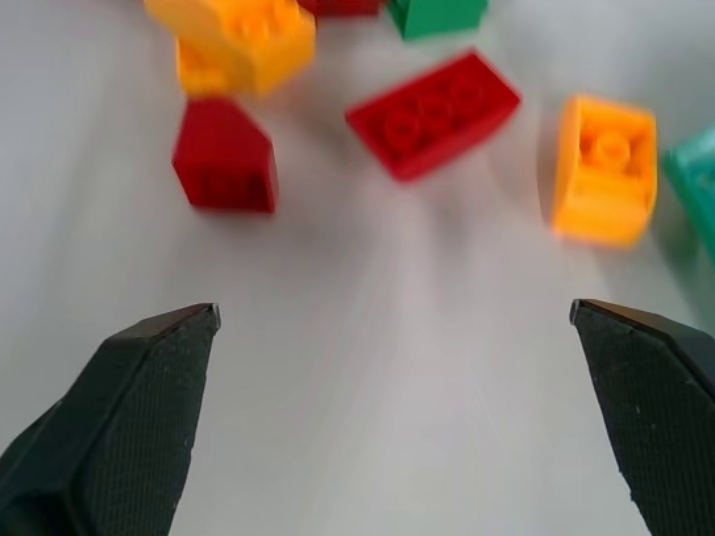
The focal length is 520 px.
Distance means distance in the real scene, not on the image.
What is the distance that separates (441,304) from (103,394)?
5.04 inches

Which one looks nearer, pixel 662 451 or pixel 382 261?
pixel 662 451

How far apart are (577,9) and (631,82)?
4.7 centimetres

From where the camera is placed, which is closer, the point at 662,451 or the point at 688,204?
the point at 662,451

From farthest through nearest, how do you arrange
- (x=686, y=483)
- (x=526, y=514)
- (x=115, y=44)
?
(x=115, y=44)
(x=526, y=514)
(x=686, y=483)

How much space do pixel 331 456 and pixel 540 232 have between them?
0.356 feet

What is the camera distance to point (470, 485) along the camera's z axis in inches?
6.08

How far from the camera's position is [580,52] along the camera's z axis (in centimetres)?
22.7

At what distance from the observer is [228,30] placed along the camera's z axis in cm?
17.9

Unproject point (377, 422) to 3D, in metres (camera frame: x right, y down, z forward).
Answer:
(0.006, 0.048, 0.161)

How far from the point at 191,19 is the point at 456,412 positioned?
0.162 meters

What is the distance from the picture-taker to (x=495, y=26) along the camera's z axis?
0.754 ft

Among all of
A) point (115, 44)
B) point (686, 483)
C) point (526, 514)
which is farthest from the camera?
point (115, 44)

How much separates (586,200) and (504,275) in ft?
0.124

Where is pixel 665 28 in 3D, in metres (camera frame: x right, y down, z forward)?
(0.144, -0.112, 0.237)

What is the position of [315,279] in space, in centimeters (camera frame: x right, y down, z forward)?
(-1.4, 0.4, 17.9)

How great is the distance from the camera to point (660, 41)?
0.233 m

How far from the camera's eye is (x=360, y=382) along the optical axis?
166 millimetres

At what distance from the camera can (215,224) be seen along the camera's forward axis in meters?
0.185

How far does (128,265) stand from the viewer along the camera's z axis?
0.177 metres

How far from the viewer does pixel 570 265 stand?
0.604 feet

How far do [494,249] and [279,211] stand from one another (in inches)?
3.09
